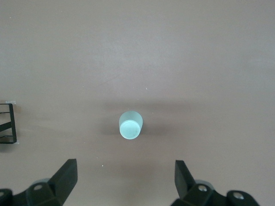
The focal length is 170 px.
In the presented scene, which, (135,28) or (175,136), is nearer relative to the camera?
(135,28)

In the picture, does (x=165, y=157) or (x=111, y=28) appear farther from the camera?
(x=165, y=157)

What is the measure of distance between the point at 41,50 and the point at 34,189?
1.650 ft

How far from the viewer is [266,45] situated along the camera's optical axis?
504mm

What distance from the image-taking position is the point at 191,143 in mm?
552

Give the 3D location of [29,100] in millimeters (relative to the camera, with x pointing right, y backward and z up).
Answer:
(-346, -522, 11)

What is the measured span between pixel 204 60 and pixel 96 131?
1.345ft

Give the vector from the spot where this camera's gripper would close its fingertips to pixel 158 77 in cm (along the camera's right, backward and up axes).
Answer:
(7.2, -35.2, 14.1)

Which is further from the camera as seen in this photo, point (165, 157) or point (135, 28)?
point (165, 157)

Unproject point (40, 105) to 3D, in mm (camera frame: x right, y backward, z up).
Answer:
(-312, -525, -4)

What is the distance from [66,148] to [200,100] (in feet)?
1.519

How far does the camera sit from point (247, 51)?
506 mm

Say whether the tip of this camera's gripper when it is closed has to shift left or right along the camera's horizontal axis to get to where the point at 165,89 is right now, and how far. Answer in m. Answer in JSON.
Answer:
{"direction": "right", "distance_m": 0.094}

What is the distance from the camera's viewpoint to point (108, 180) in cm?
57.0

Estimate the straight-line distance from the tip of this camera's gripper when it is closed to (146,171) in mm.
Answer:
440

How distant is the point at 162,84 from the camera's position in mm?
520

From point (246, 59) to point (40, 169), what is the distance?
76.3cm

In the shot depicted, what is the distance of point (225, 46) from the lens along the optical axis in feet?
1.650

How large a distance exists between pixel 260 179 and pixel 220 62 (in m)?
0.431

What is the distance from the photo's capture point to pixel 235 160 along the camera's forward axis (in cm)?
56.3

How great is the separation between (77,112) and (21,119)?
0.602 ft

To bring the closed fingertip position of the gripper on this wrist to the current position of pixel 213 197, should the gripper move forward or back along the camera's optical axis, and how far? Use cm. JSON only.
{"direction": "back", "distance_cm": 6.3}

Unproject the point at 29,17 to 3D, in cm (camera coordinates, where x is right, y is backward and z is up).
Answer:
(-31.9, -48.3, 25.3)

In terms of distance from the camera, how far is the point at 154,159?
559mm

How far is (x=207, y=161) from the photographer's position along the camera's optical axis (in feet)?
1.845
